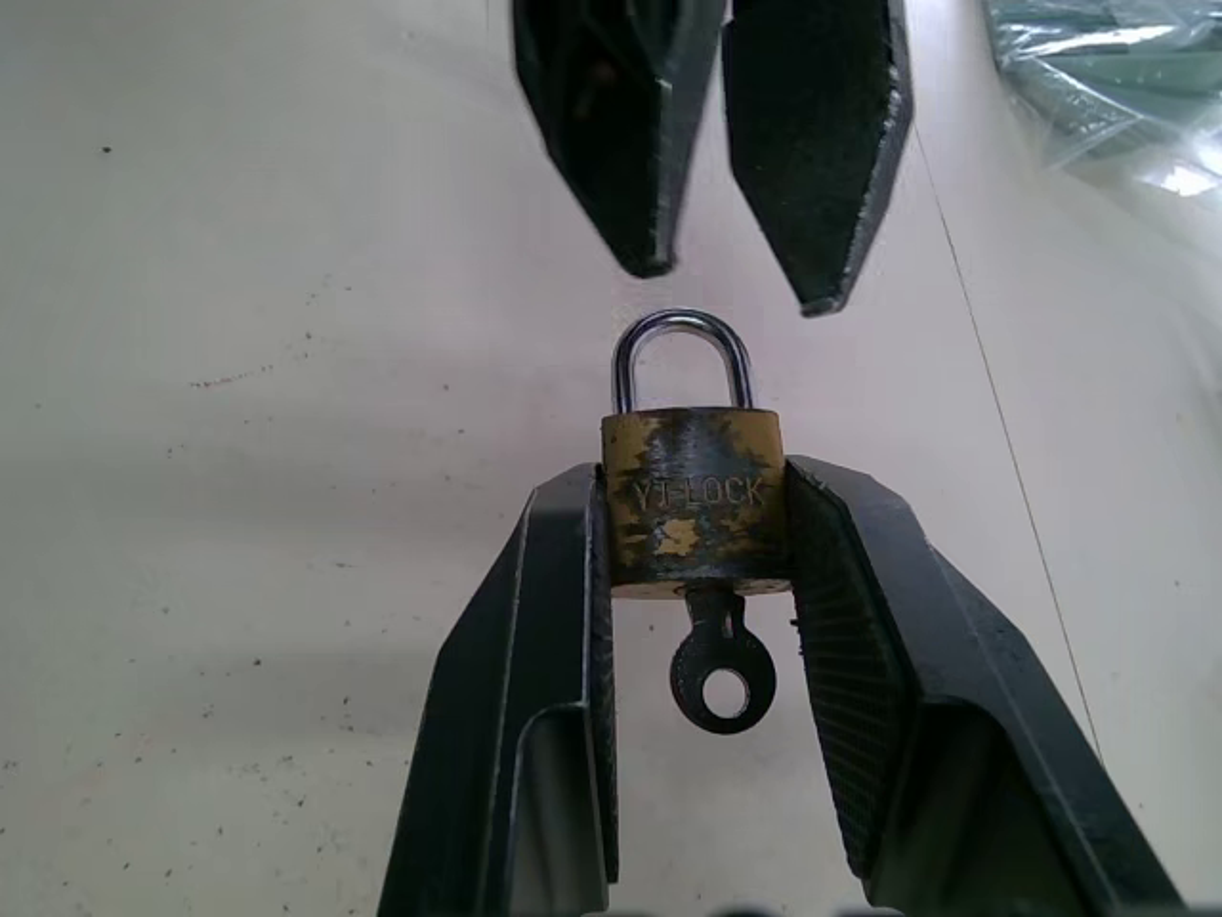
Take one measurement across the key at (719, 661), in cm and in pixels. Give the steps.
Actual span ≈ 1.2 cm
Edges: (673, 661), (772, 661)
Span in pixels = 772 - 673 = 99 px
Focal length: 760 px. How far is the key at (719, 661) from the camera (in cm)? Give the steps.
Distance from the camera = focal length · actual span / span in pixels = 760 · 1.2 / 99 = 9.2 cm
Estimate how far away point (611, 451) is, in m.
0.10
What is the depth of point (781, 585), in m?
0.09
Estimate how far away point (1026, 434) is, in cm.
26.6
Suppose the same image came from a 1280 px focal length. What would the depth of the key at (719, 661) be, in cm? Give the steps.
Distance from the camera = focal length · actual span / span in pixels = 1280 · 1.2 / 99 = 15.5 cm
